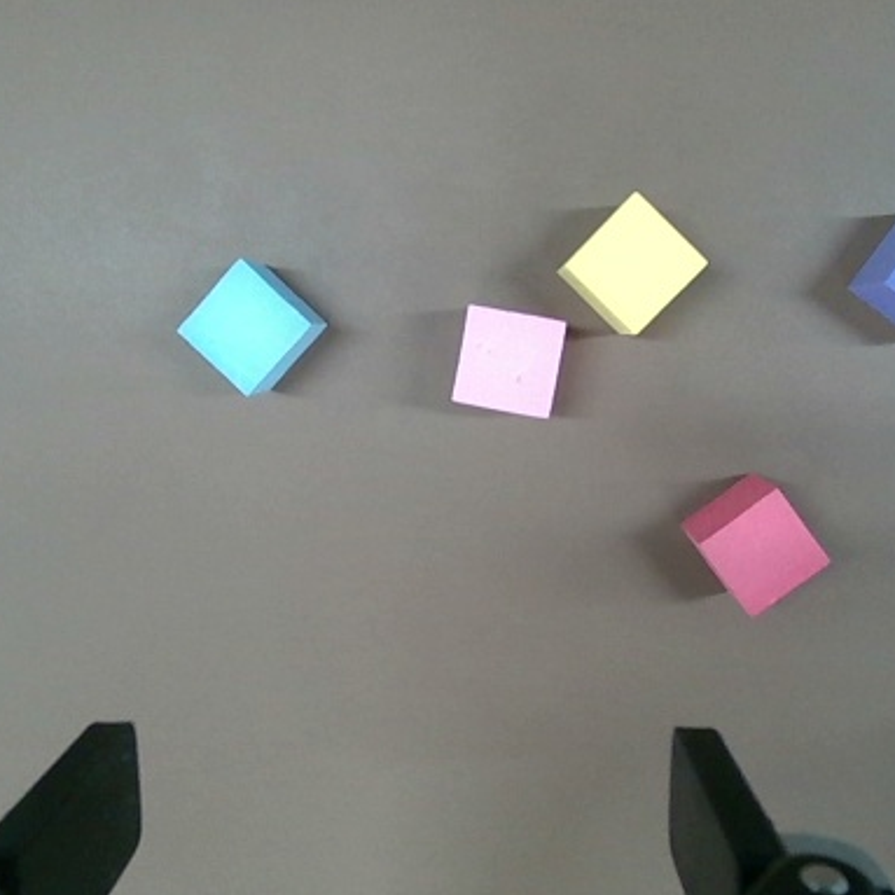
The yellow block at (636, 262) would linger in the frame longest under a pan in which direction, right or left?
Right
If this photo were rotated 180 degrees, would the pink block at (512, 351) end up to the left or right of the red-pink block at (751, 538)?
Right
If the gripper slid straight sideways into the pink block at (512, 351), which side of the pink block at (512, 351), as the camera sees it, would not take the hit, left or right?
Right
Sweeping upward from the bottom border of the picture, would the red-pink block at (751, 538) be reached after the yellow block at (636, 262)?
No
